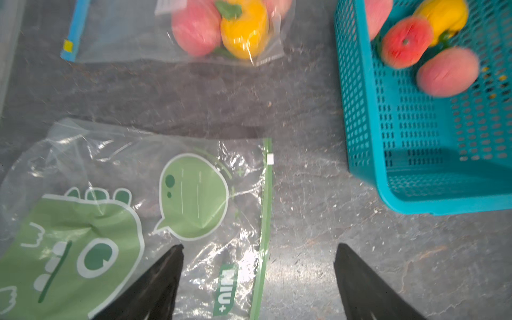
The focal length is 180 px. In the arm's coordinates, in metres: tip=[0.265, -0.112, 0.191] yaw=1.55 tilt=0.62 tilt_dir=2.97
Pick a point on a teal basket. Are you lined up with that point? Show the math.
Teal basket: pixel (429, 148)
Going straight down, the gripper lands at: (245, 209)
Gap right in the picture ≈ 0.324 m
Gap up in the picture ≈ 0.093 m
Picture right, in the arm's axes = (cos(yaw), sin(yaw)) = (cos(1.55), sin(1.55)) = (0.021, 1.000)
Picture up, in the arm's axes = (-sin(yaw), cos(yaw)) = (-1.000, 0.021)
Move = gap right × picture right + gap up × picture up = 0.324 × (0.021, 1.000) + 0.093 × (-1.000, 0.021) = (-0.086, 0.326) m
Target = tip + move = (0.265, -0.112) + (-0.086, 0.326) = (0.179, 0.214) m
Length of the move = √((-0.086)² + 0.326²) = 0.337 m
Lined up (within 0.02 m)? 0.337 ≥ 0.02, so no
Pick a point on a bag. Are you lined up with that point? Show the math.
Bag: pixel (111, 194)
Going straight down, the gripper lands at: (245, 209)
Gap right in the picture ≈ -0.190 m
Gap up in the picture ≈ 0.022 m
Picture right, in the arm's axes = (cos(yaw), sin(yaw)) = (cos(1.55), sin(1.55)) = (0.021, 1.000)
Picture up, in the arm's axes = (-sin(yaw), cos(yaw)) = (-1.000, 0.021)
Move = gap right × picture right + gap up × picture up = -0.190 × (0.021, 1.000) + 0.022 × (-1.000, 0.021) = (-0.026, -0.190) m
Target = tip + move = (0.265, -0.112) + (-0.026, -0.190) = (0.239, -0.302) m
Length of the move = √((-0.026)² + (-0.190)²) = 0.192 m
Lined up (within 0.02 m)? 0.192 ≥ 0.02, so no
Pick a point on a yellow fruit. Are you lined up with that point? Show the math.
Yellow fruit: pixel (244, 31)
Going straight down, the gripper lands at: (245, 209)
Gap right in the picture ≈ -0.007 m
Gap up in the picture ≈ 0.222 m
Picture right, in the arm's axes = (cos(yaw), sin(yaw)) = (cos(1.55), sin(1.55)) = (0.021, 1.000)
Picture up, in the arm's axes = (-sin(yaw), cos(yaw)) = (-1.000, 0.021)
Move = gap right × picture right + gap up × picture up = -0.007 × (0.021, 1.000) + 0.222 × (-1.000, 0.021) = (-0.222, -0.002) m
Target = tip + move = (0.265, -0.112) + (-0.222, -0.002) = (0.043, -0.114) m
Length of the move = √((-0.222)² + (-0.002)²) = 0.222 m
Lined up (within 0.02 m)? 0.222 ≥ 0.02, so no
